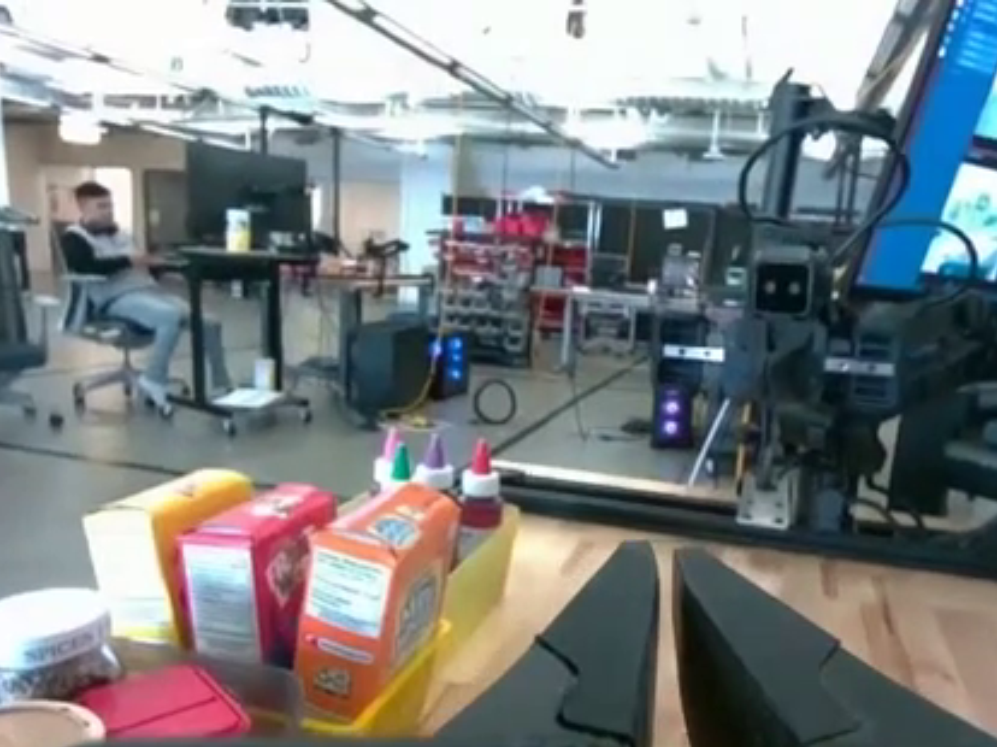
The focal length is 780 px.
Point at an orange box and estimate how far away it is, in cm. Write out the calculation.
Pixel: (381, 557)
Edge pixels: (351, 719), (392, 489)
Span in pixels = √((392 - 351)² + (719 - 489)²) = 234 px
Actual span ≈ 9.3 cm
Distance from the camera = focal length · actual span / span in pixels = 780 · 9.3 / 234 = 31.0 cm
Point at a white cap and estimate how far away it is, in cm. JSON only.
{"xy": [39, 627], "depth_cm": 25.1}
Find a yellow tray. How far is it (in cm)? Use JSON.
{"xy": [391, 719], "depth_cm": 32.5}
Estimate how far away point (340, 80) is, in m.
4.465
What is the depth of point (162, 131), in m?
4.479
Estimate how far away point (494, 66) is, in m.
4.458
